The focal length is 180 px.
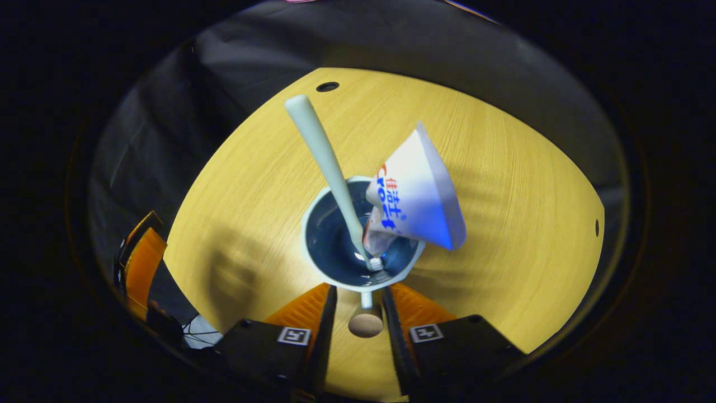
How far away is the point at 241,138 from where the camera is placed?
12.48 inches

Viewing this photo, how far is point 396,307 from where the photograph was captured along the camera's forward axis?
9.3 cm

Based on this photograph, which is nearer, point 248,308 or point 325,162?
point 325,162

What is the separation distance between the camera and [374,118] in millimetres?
284

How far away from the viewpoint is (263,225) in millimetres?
239

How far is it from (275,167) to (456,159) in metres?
0.294

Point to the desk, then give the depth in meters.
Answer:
(503, 196), 0.213 meters

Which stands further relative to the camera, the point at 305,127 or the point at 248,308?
the point at 248,308

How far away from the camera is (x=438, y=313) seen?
0.079m

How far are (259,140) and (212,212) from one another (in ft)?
0.624

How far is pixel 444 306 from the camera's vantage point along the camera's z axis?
0.177 m

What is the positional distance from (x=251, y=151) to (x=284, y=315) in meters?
0.334

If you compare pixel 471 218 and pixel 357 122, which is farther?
pixel 357 122

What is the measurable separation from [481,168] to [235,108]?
84.5cm

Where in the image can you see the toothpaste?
(417,193)

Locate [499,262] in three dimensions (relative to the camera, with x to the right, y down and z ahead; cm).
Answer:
(20.0, 9.1, 18.3)

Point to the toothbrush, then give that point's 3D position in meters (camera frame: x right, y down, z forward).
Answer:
(321, 148), at (-0.017, -0.031, 0.079)

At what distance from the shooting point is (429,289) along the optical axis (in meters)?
0.188

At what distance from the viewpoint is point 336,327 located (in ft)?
0.596

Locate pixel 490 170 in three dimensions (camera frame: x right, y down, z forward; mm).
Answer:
(218, -67, 229)
